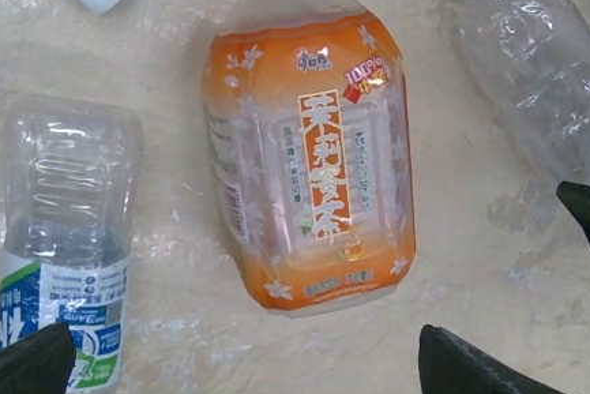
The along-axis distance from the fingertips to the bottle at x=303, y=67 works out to 15.3 centimeters.
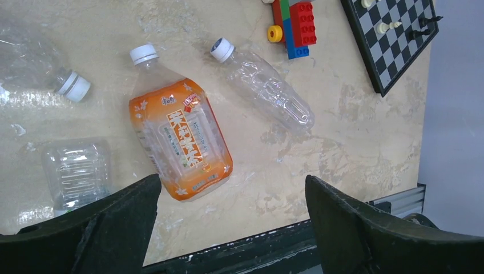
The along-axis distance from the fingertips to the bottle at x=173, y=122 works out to 12.8 centimeters.
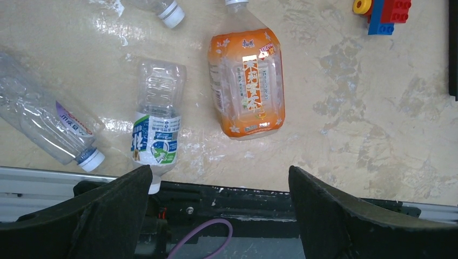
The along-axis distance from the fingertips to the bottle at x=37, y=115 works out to 13.0 centimeters.
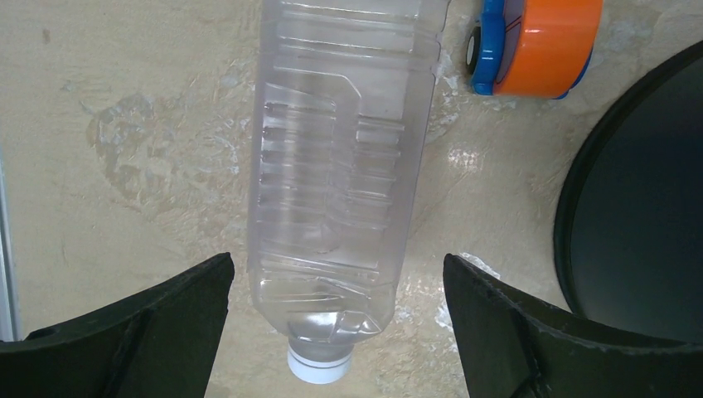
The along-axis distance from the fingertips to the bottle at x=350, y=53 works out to 6.0 centimeters.
